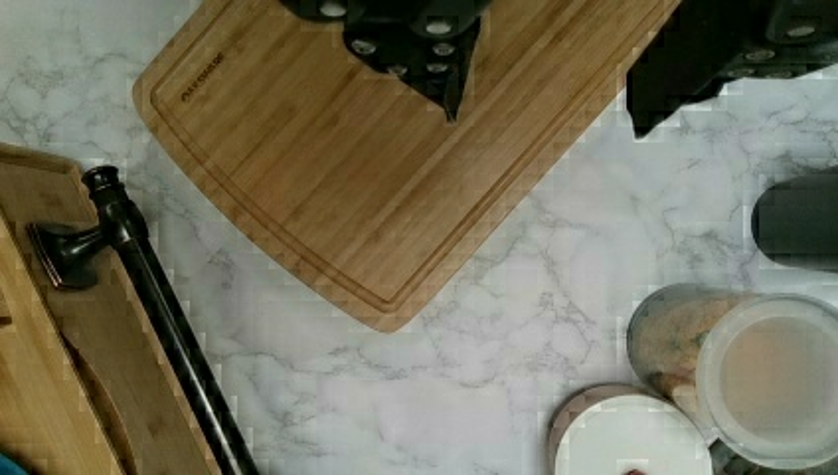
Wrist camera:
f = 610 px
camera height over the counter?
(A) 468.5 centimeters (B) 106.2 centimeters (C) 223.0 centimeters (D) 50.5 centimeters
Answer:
D
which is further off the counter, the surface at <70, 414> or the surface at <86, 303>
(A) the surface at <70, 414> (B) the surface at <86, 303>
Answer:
A
